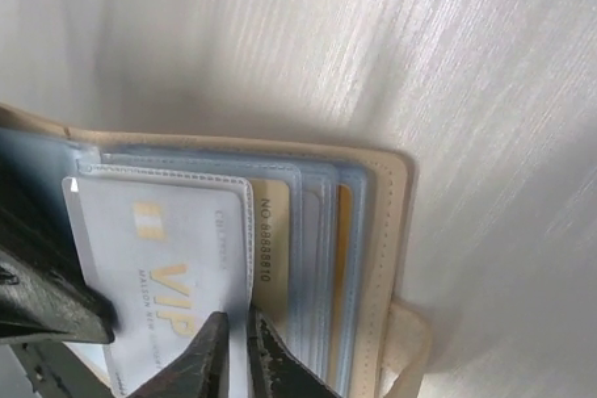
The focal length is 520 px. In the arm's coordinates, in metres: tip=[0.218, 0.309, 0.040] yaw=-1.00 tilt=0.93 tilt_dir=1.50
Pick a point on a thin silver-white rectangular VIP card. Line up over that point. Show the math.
Thin silver-white rectangular VIP card: at (165, 247)
Spot straight below the gripper: (301, 294)
Error right in the image ≈ -0.016 m
Error up in the image ≈ 0.021 m
Image right, in the arm's axes = (cos(yaw), sin(yaw)) = (cos(-1.00), sin(-1.00)) = (0.540, -0.841)
Image up, in the arm's axes = (-sin(yaw), cos(yaw)) = (0.841, 0.540)
Move = error right × image right + error up × image up = -0.016 × (0.540, -0.841) + 0.021 × (0.841, 0.540) = (0.009, 0.025) m
Goal = tip + move = (0.218, 0.309) + (0.009, 0.025) = (0.227, 0.334) m
Distance to move = √(0.009² + 0.025²) = 0.027 m
Lined up before the move (within 0.02 m)? 0.027 ≥ 0.02, so no
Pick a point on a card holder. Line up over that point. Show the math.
Card holder: at (387, 201)
Spot straight below the gripper: (301, 294)
Error right in the image ≈ 0.029 m
Error up in the image ≈ 0.038 m
Image right, in the arm's axes = (cos(yaw), sin(yaw)) = (cos(-1.00), sin(-1.00)) = (0.540, -0.841)
Image up, in the arm's axes = (-sin(yaw), cos(yaw)) = (0.841, 0.540)
Move = error right × image right + error up × image up = 0.029 × (0.540, -0.841) + 0.038 × (0.841, 0.540) = (0.048, -0.004) m
Goal = tip + move = (0.218, 0.309) + (0.048, -0.004) = (0.266, 0.305) m
Distance to move = √(0.048² + (-0.004)²) = 0.048 m
Lined up before the move (within 0.02 m)? 0.048 ≥ 0.02, so no
